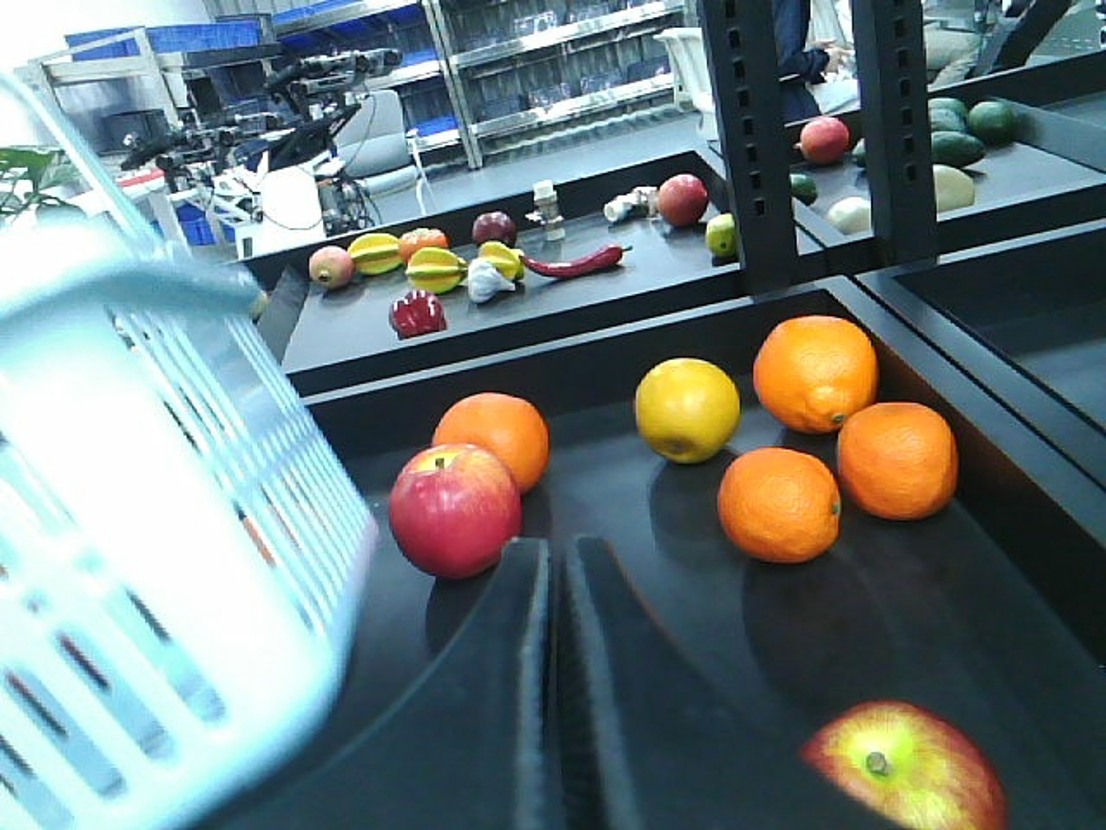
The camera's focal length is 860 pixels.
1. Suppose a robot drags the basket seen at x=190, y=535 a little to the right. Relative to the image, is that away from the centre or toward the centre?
toward the centre
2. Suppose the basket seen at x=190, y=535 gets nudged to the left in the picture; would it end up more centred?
no
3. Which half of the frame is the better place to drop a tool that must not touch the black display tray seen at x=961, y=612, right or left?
left
